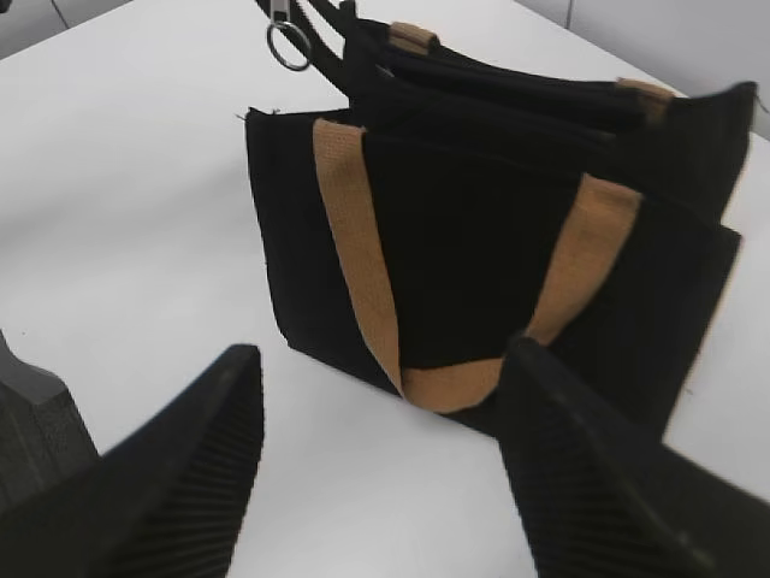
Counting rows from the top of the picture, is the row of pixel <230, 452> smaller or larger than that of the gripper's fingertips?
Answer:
larger
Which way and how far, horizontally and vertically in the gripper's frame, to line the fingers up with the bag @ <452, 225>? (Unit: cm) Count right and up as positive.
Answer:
(3.6, -2.2)
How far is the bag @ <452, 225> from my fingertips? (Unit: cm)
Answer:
16.2
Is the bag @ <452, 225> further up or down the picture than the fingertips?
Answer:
up
